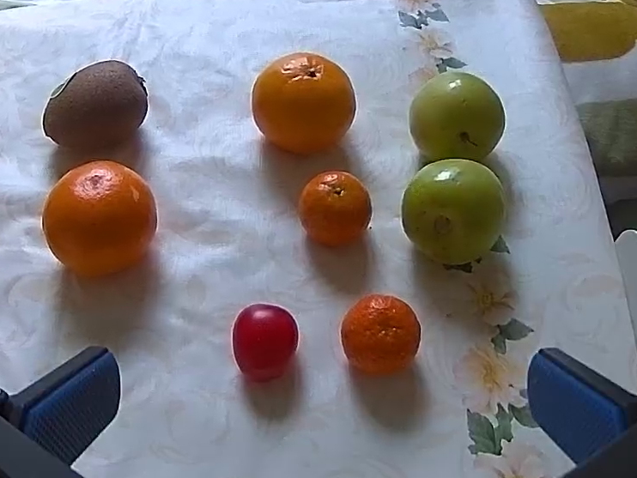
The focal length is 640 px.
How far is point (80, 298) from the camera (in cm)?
30.0
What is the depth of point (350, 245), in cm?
32.7
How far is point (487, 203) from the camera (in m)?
0.295
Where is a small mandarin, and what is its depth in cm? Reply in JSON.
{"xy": [381, 333], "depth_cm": 26.9}
